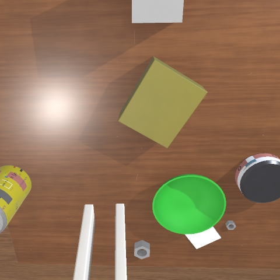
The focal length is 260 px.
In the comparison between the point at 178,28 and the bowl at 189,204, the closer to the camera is the point at 178,28.
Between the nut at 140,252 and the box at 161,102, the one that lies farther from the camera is the nut.
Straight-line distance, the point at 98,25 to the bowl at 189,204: 354 millimetres.
